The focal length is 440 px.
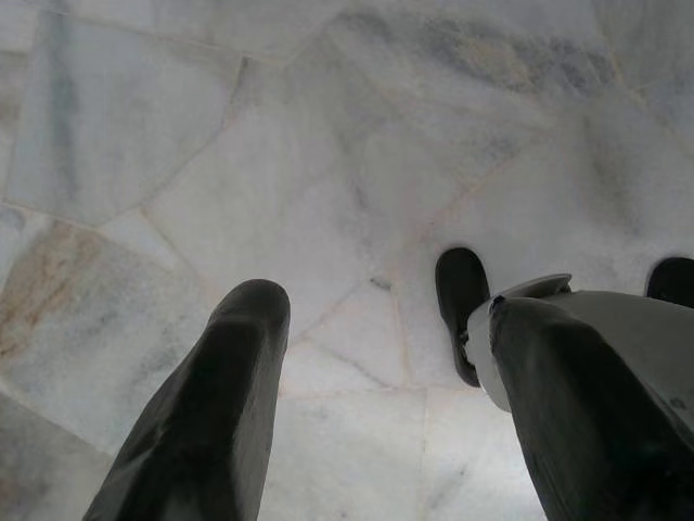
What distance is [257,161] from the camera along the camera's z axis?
2.173 ft

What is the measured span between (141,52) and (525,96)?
0.573 metres

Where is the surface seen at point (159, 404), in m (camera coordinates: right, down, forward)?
(-0.027, 0.020, 0.061)

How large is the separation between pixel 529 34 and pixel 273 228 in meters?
0.454

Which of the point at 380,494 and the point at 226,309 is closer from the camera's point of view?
the point at 226,309

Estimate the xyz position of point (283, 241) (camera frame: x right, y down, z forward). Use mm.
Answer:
(-101, -25, 664)

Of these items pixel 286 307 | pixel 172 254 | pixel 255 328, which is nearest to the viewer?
pixel 255 328

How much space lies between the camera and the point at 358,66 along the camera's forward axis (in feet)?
2.081

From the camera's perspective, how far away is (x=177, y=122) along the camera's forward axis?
67.3 centimetres

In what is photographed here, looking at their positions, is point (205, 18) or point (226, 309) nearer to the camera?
point (226, 309)

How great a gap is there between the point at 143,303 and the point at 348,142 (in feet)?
1.333

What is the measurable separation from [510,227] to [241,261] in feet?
1.308

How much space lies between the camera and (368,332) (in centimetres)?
65.5

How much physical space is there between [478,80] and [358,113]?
17.5 cm

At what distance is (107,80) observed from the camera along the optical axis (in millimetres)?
682

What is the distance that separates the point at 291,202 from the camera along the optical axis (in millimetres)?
659

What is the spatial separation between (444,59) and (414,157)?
0.470ft

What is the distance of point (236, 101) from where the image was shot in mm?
659

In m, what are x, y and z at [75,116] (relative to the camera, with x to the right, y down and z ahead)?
(-0.436, -0.224, 0.695)

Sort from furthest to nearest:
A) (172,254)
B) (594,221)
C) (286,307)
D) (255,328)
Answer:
(172,254)
(594,221)
(286,307)
(255,328)

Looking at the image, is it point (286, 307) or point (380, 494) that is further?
point (380, 494)

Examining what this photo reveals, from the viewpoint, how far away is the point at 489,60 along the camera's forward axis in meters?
0.616

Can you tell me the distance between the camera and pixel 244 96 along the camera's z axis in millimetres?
657
